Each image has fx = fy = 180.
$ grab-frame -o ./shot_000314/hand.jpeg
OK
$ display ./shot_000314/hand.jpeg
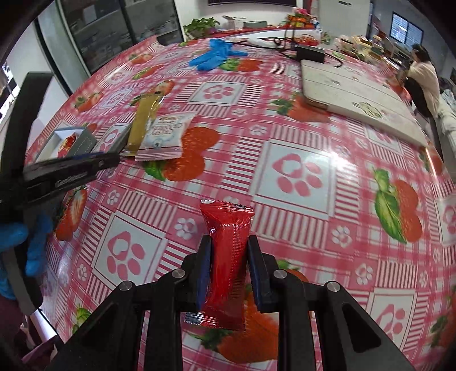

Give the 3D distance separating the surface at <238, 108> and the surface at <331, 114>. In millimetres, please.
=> About 125 millimetres apart.
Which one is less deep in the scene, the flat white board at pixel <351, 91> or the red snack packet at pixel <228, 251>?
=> The red snack packet, by the look of it.
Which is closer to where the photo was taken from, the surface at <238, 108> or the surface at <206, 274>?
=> Looks like the surface at <206, 274>.
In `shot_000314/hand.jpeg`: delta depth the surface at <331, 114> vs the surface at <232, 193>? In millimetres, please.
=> About 41 millimetres further away.
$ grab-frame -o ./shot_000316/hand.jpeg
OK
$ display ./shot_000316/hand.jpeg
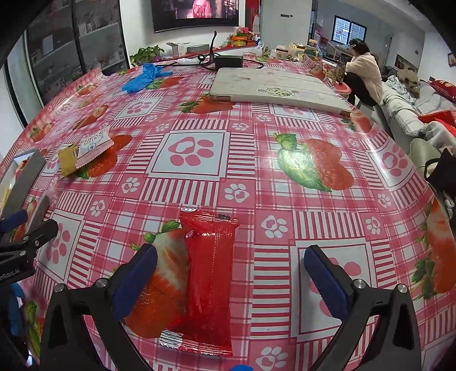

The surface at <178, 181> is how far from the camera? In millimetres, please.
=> Roughly 148 millimetres.
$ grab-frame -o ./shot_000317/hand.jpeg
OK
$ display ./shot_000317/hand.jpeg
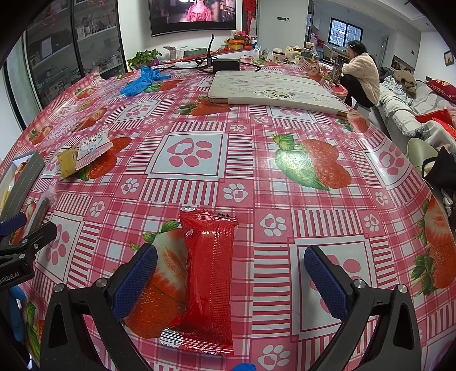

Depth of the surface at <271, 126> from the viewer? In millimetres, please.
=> Around 204 millimetres.
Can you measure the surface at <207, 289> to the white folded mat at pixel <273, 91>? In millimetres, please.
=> Estimated: 297 millimetres.
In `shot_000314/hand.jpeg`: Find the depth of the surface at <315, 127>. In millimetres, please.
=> The depth is 178 millimetres.
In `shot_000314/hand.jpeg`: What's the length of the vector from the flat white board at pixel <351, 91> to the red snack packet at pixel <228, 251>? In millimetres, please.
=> About 300 millimetres.
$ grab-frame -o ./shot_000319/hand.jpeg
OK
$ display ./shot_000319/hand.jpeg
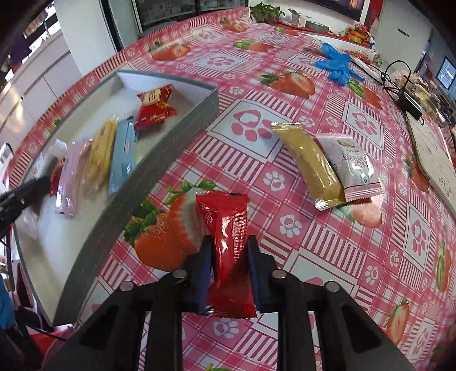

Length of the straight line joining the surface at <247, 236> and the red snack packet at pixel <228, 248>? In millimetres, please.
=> About 16 millimetres, straight-line.
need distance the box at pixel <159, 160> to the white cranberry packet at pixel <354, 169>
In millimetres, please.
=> ~170 millimetres
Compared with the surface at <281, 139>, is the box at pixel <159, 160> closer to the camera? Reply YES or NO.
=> YES
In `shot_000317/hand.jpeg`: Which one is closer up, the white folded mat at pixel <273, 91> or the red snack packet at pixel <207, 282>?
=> It looks like the red snack packet is nearer.
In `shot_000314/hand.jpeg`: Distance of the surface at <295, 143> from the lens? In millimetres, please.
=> Looks like 167 millimetres.
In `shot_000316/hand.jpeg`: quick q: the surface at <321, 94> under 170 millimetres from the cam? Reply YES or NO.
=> NO
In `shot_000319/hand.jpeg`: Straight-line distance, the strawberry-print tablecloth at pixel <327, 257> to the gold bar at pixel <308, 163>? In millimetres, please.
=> It's about 79 millimetres.
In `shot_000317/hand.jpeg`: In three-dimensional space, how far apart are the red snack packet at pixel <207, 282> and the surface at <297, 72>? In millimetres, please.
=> About 552 millimetres, straight-line.
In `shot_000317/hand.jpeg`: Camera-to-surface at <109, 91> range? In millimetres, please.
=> Maybe 363 millimetres.
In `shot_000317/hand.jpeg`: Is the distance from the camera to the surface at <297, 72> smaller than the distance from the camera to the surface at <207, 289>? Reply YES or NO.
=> NO
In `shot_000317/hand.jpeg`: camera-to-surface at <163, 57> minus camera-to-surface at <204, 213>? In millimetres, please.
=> Something like 1481 millimetres.
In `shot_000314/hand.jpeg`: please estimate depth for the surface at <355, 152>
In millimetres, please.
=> The surface at <355, 152> sits about 157 millimetres away.
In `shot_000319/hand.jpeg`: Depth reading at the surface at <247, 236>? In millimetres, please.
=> Roughly 114 millimetres.
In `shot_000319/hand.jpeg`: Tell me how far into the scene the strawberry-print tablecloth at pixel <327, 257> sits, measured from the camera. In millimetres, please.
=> 121 millimetres.
